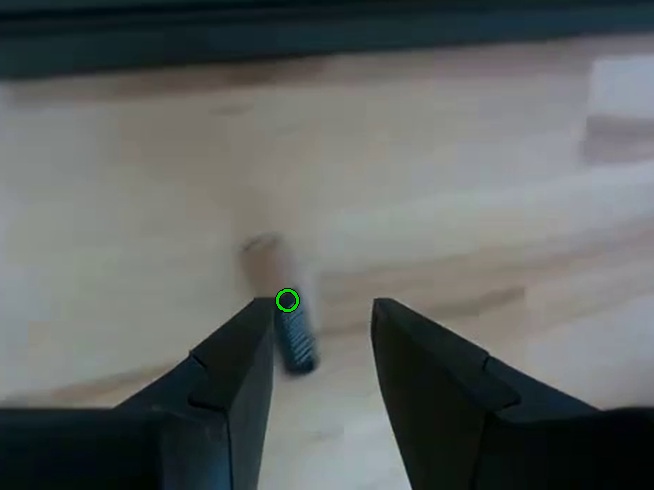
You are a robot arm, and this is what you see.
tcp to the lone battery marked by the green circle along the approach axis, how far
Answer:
around 4.1 cm
